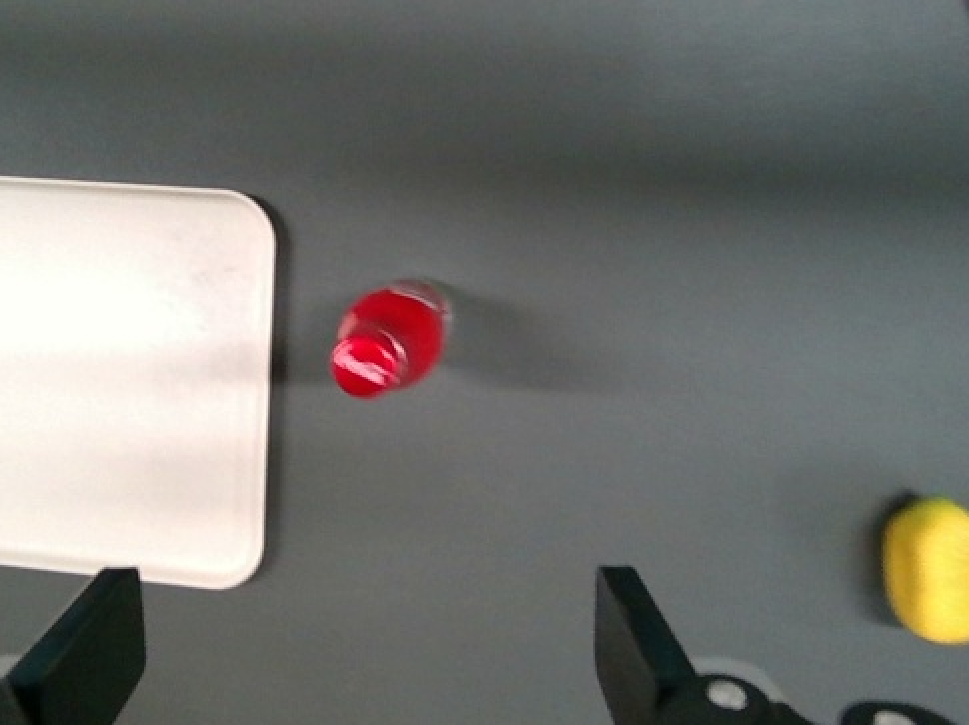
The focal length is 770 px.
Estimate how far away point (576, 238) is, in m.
0.48
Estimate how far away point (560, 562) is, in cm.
50.2
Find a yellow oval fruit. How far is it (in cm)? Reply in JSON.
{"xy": [940, 570], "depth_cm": 44.4}
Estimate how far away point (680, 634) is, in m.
0.50
